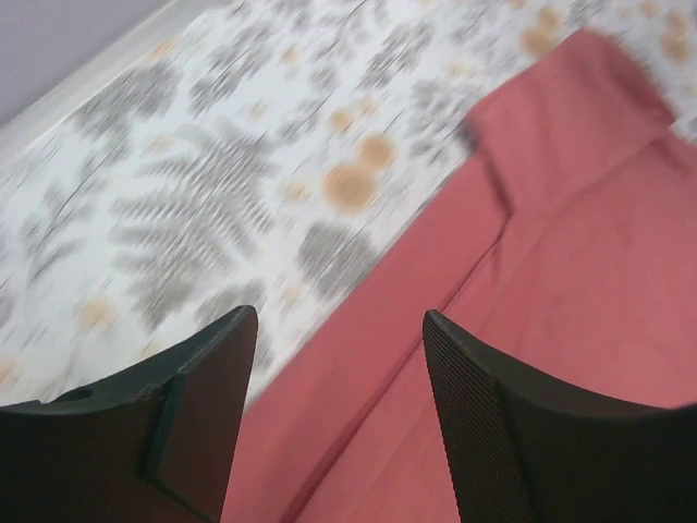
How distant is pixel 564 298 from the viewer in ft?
1.126

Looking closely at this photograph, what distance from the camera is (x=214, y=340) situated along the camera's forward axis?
10.8 cm

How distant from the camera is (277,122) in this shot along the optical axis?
32.8 cm

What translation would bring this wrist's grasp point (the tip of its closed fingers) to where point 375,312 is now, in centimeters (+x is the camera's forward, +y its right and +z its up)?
(15.3, 2.6, -1.5)

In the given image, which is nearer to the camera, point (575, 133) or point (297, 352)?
point (297, 352)

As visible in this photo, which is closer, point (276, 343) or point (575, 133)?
point (276, 343)

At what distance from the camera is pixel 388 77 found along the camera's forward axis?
1.194 feet

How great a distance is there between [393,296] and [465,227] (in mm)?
85

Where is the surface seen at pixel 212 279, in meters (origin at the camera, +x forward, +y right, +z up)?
(0.284, -0.085, -0.009)

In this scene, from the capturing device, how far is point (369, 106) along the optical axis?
0.352 metres

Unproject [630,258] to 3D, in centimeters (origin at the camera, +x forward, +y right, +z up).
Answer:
(37.1, 25.4, 0.6)

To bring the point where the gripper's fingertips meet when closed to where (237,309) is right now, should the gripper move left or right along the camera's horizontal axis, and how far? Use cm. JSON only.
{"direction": "left", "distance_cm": 3.2}

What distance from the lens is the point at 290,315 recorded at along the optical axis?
29.0 cm

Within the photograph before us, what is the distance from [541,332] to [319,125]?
0.777 feet

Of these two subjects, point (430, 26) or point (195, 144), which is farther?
point (430, 26)

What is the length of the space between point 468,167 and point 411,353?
6.41 inches

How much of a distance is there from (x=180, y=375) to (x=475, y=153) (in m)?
0.332

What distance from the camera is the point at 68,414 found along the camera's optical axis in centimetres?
5.1

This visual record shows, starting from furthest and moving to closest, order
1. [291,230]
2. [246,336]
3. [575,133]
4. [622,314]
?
[575,133], [622,314], [291,230], [246,336]

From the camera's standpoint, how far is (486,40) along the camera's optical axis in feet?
1.323

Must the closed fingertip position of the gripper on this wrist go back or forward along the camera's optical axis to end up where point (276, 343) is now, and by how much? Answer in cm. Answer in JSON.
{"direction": "forward", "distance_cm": 13.3}

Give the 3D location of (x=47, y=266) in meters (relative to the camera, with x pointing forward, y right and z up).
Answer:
(0.263, -0.182, -0.001)

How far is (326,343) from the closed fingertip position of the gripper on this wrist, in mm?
144

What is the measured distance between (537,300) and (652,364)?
114mm

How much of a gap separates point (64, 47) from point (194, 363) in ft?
0.998

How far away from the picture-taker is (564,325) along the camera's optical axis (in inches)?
13.24

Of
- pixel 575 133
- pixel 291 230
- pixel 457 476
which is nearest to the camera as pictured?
pixel 457 476
